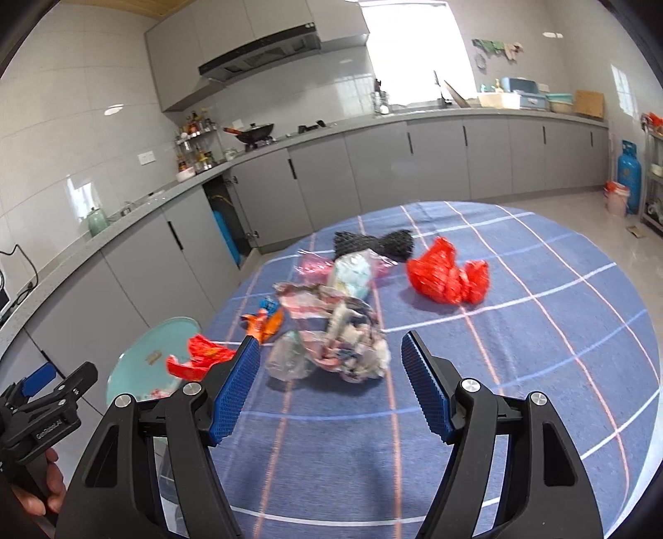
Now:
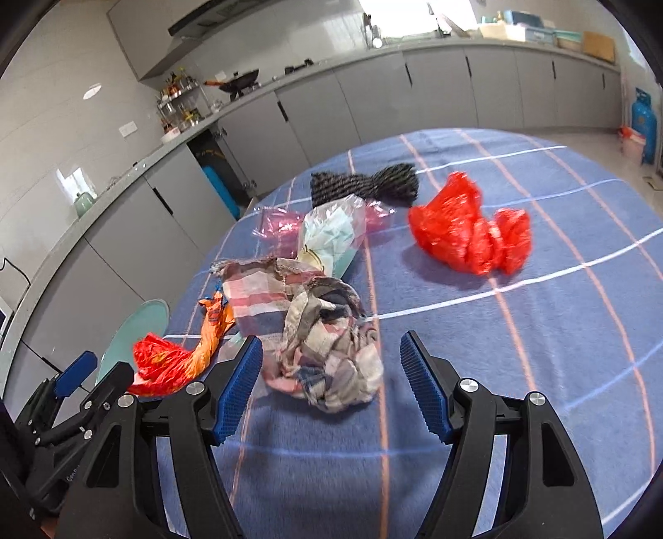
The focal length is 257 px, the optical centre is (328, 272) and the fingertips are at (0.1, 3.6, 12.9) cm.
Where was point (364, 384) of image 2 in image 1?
[379, 362]
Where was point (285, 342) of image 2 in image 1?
[329, 334]
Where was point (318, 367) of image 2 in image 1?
[350, 349]
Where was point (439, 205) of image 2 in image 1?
[427, 258]
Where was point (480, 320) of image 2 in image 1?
[453, 332]
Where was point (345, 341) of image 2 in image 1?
[366, 337]
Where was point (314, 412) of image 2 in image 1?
[341, 388]
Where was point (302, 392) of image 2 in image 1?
[339, 366]
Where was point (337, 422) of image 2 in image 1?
[358, 395]
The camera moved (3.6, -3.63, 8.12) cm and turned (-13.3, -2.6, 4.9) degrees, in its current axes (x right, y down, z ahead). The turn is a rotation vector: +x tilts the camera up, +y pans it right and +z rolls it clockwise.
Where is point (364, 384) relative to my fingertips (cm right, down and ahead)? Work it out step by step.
Match in image 1: (379, 362)
Lens distortion: small
Without the rotation = (379, 362) rotated by (13.3, 2.6, -4.9) degrees = (393, 295)
Disparity in y = 295 - 384 = -89 px
Pixels from centre = 295 - 272 = 23 px
Depth = (focal length * move down - pixels from centre * move ahead) / disparity = (257 * (-3.63) - 23 * 8.12) / (-89) = (-932.91 - 186.76) / (-89) = -1119.67 / (-89) = 12.6 cm
Right of the camera ≈ 1.9 cm
Down from the camera ≈ 6.0 cm
From the fingertips = (right, down, depth) - fingertips = (1.9, 6.0, 12.6) - (0.1, 3.6, 12.9) = (1.8, 2.4, -0.3) cm
Is that point where the fingertips would close? no
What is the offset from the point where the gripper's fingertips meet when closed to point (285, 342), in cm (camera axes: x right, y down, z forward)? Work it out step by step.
Match in image 1: (329, 334)
Lens distortion: small
Without the rotation = (329, 334) rotated by (13.3, 2.6, -4.9) degrees = (343, 272)
Disparity in y = 272 - 342 = -70 px
Pixels from centre = 272 - 272 = 0 px
Depth = (focal length * move down - pixels from centre * move ahead) / disparity = (257 * (-3.63) - 0 * 8.12) / (-70) = (-932.91 - 0) / (-70) = -932.91 / (-70) = 13.3 cm
Right of the camera ≈ -2.3 cm
Down from the camera ≈ 3.8 cm
From the fingertips = (right, down, depth) - fingertips = (-2.3, 3.8, 13.3) - (0.1, 3.6, 12.9) = (-2.4, 0.2, 0.4) cm
Is that point where the fingertips would close? maybe
